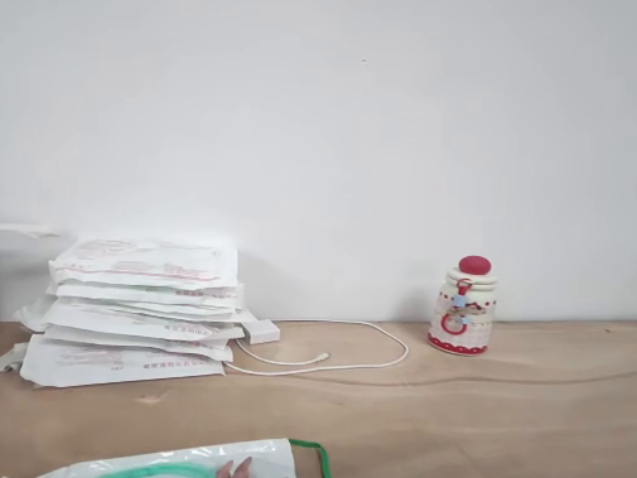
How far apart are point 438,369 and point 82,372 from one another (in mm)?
467

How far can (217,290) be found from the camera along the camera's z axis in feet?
1.693

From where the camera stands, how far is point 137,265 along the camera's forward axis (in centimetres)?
47.4

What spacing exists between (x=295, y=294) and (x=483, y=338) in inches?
10.92

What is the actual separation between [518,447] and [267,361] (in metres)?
0.286

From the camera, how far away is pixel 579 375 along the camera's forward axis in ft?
2.083

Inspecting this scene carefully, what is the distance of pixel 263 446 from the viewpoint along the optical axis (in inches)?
12.63

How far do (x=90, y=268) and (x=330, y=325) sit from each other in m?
0.416

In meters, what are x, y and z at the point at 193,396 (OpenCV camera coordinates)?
(-0.148, 0.247, 0.454)

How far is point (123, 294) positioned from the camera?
1.517 ft

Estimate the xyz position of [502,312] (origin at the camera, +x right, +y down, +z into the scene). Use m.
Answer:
(0.305, 0.168, 0.787)

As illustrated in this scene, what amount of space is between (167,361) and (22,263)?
290 mm

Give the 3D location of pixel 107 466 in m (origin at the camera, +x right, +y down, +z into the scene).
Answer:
(-0.173, 0.249, 0.303)

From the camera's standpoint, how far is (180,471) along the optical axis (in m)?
0.305

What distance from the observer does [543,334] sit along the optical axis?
75.9 centimetres

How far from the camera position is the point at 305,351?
1.968 ft

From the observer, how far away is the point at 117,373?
457mm

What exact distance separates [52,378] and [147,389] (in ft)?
0.376
